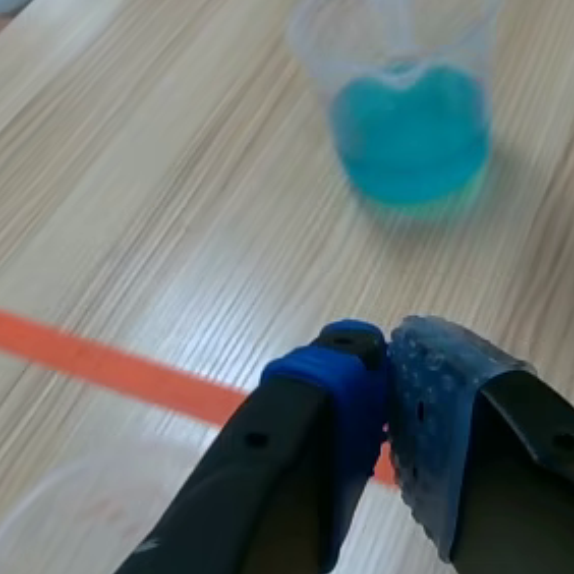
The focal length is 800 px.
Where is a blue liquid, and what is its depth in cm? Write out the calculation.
Position in the image: (410, 143)
Edge pixels: (338, 148), (487, 126)
Size in the image = sqrt((487 - 338)^2 + (148 - 126)^2) = 151 px
Real size ≈ 7.0 cm
Distance = focal length * real size / size in the image = 800 * 7.0 / 151 = 37.1 cm
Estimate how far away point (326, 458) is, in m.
0.09
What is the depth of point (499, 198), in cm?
39.2
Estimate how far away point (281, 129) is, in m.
0.45
